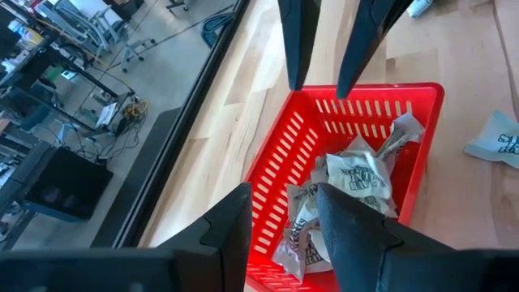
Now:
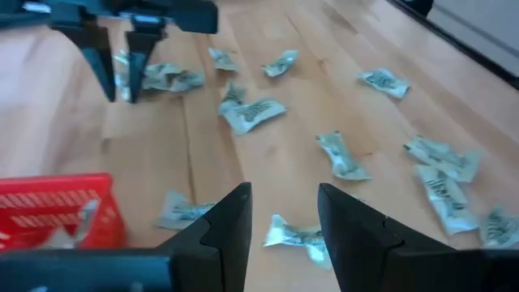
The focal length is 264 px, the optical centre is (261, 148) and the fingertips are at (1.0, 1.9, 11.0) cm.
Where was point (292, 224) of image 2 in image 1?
out of view
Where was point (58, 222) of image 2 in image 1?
[364, 133]
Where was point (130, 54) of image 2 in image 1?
out of view
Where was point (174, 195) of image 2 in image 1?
[502, 121]
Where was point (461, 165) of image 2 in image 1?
out of view
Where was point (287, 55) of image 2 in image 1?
out of view
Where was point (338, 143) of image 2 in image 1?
out of view
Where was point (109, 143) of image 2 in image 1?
[394, 64]
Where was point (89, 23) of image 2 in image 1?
out of view
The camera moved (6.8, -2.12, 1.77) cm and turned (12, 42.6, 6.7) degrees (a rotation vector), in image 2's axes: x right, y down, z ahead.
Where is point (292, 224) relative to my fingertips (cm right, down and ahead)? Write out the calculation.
In image 1: out of view, so can't triangulate
Estimated depth ≈ 20.3 cm
Right of the camera = (x - centre x) × depth / focal length = (292 - 261) × 20.3 / 264 = 2.4 cm
Down from the camera = (y - centre y) × depth / focal length = (224 - 148) × 20.3 / 264 = 5.8 cm
Offset = (right, down, depth) - fingertips = (2.4, 5.8, 20.3) - (1.0, 1.9, 11.0) = (1.4, 3.9, 9.3) cm
Would the fingertips close on that exact spot? no
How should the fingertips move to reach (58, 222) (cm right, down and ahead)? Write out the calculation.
In image 1: (364, 133)
Lens distortion: small
Without the rotation = (364, 133) rotated by (-12, -42.6, -6.7) degrees = (159, 191)
Shift in x = 159 - 58 = 101 px
Pixels from centre = 159 - 261 = -102 px
Depth = (focal length × move right - pixels from centre × move ahead) / shift = (264 × 6.8 - (-102) × 1.77) / 101 = (1795.2 - (-180.54)) / 101 = 1975.74 / 101 = 19.6 cm
Right of the camera ≈ -15.3 cm
Down from the camera ≈ 5.6 cm
Offset = (right, down, depth) - fingertips = (-15.3, 5.6, 19.6) - (1.0, 1.9, 11.0) = (-16.3, 3.7, 8.6) cm
Would the fingertips close on that exact spot? no
